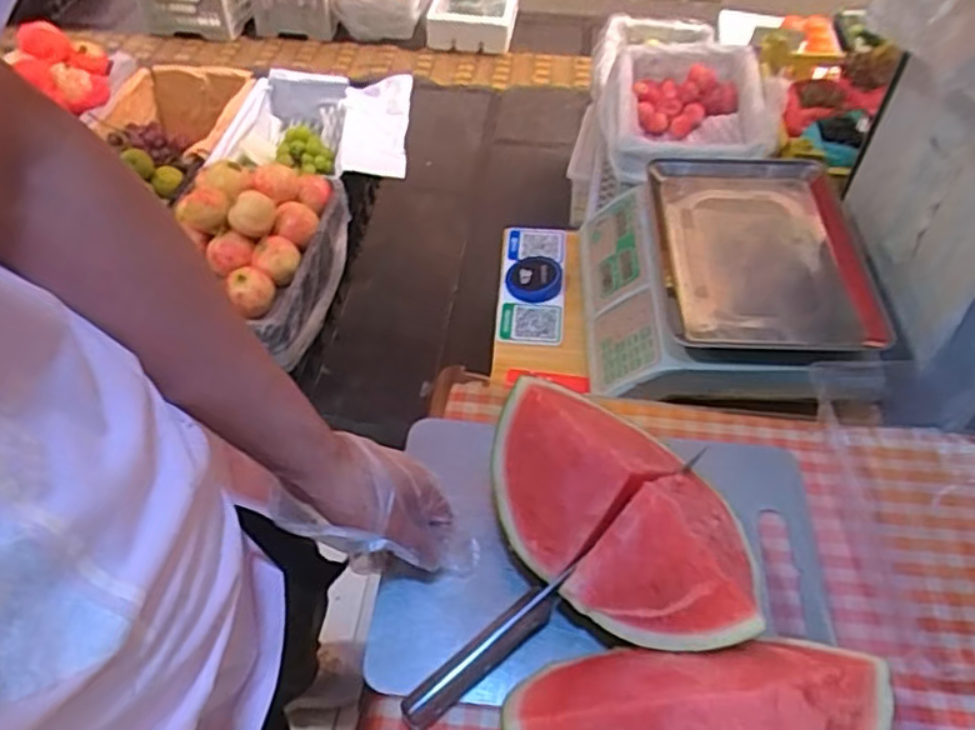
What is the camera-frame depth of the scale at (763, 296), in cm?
90.2
